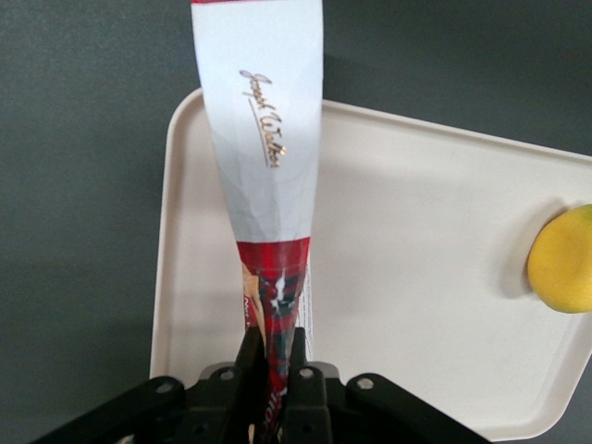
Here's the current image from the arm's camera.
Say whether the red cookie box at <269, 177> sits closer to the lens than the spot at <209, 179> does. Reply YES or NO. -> YES
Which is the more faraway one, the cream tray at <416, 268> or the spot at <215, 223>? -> the cream tray at <416, 268>
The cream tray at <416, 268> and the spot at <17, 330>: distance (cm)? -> ~26.4 cm
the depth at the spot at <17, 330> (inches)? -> ~8.4 in
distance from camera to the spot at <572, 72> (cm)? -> ~25.4 cm
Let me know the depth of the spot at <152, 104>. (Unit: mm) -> ~197 mm
